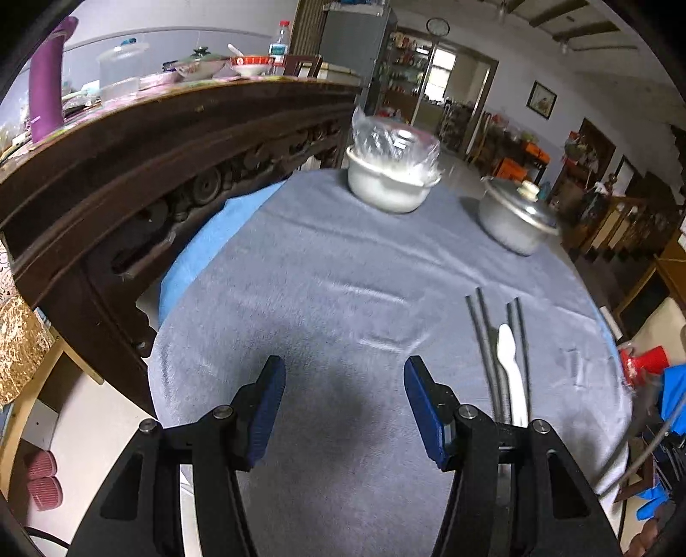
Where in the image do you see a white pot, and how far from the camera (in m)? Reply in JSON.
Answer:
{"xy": [387, 188], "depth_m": 0.413}

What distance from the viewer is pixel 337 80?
137.6cm

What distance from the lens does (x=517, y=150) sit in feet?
9.49

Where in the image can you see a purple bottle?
[47,80]

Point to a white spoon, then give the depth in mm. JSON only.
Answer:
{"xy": [510, 364], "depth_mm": 266}

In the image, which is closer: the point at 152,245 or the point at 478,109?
the point at 152,245

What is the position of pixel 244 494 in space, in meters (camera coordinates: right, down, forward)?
(-0.075, 0.153, 0.147)

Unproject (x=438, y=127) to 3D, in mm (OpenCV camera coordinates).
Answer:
(1753, -3040, 3873)

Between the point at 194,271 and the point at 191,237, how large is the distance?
0.07 m

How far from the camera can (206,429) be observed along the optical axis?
0.211 feet

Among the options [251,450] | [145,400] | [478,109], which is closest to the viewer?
[251,450]

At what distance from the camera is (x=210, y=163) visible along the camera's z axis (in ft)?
0.94

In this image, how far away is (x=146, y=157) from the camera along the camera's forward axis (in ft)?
0.61

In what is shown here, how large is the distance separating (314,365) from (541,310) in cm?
40.2

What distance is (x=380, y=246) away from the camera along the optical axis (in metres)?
0.38

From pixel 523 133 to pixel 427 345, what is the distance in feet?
15.92

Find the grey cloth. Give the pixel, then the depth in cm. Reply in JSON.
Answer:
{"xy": [325, 300], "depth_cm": 29.3}

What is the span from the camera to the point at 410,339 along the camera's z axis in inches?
10.94

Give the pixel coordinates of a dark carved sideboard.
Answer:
[128,172]

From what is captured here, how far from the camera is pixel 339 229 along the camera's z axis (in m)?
0.39

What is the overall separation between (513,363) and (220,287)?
14.14 inches

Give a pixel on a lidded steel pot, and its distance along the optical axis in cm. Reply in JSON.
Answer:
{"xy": [514, 223], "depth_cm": 43.6}

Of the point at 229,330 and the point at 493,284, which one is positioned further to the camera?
the point at 493,284
